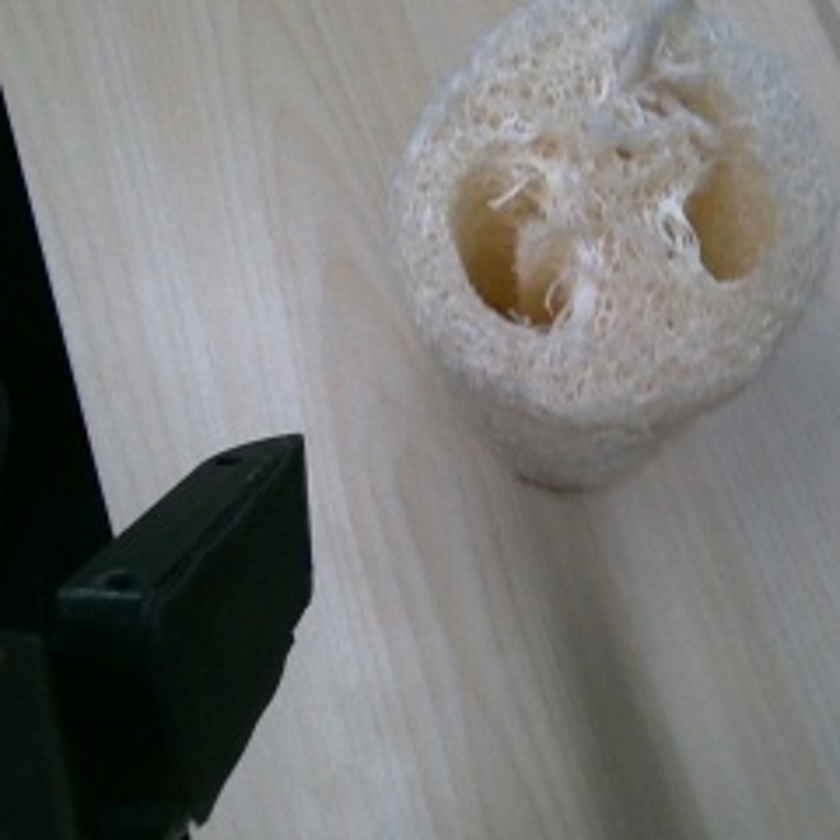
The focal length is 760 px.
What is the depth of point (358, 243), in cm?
18.9
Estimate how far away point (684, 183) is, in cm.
10.5
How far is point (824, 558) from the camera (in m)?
0.172
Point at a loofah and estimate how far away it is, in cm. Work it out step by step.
Position in the image: (614, 194)
Opposite edges: (428, 343), (790, 84)
Size in the image = √((790 - 428)² + (343 - 84)²) = 445 px
Actual size ≈ 6.0 cm
Distance = focal length × actual size / size in the image = 760 × 6.0 / 445 = 10.2 cm
